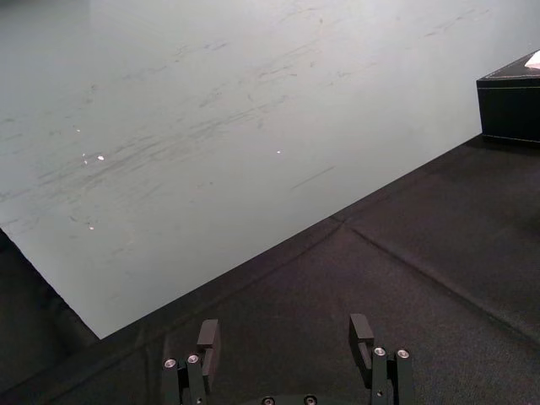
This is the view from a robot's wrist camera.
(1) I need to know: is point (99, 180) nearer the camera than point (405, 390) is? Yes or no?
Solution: no
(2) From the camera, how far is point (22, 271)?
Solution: Roughly 57.4 cm from the viewpoint.
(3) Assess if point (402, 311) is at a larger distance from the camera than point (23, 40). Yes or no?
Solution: no
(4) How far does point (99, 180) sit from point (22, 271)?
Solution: It's about 20.2 cm.
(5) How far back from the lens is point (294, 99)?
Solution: Approximately 65.3 cm.
